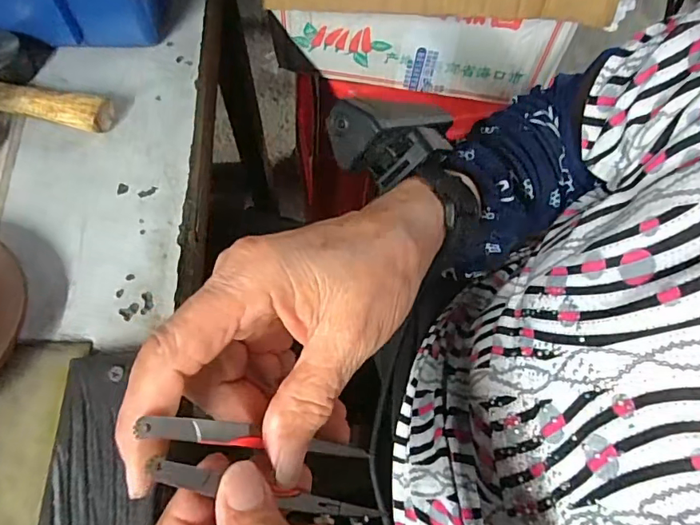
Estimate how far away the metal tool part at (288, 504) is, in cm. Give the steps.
Opposite edges: (152, 463), (374, 518)
True span ≈ 8.1 cm
Span in pixels = √((374 − 152)² + (518 − 463)²) = 229 px
Focal length ≈ 500 px
Depth = focal length × true span ÷ span in pixels = 500 × 8.1 ÷ 229 = 17.7 cm
